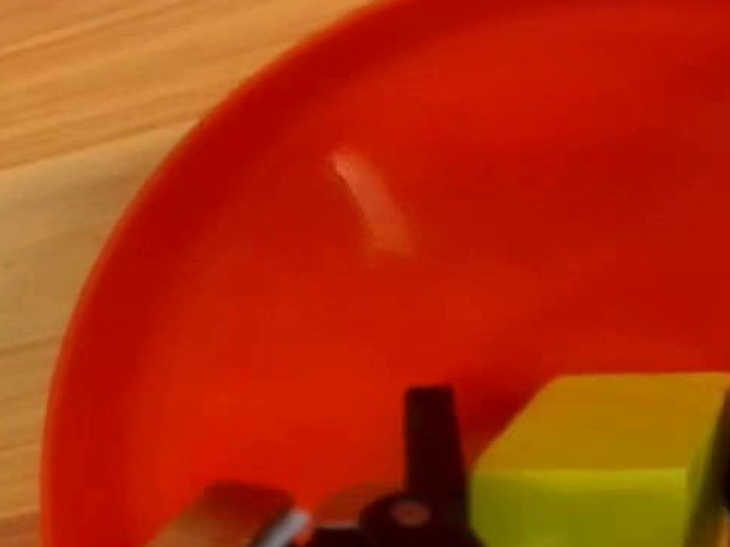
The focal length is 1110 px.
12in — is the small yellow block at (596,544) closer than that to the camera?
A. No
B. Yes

B

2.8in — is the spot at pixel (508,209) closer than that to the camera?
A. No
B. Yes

A

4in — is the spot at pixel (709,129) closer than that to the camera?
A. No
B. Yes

A

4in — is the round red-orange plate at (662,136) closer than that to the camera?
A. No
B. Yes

A

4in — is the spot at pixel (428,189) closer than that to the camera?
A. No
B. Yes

A

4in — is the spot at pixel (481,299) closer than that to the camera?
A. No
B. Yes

A

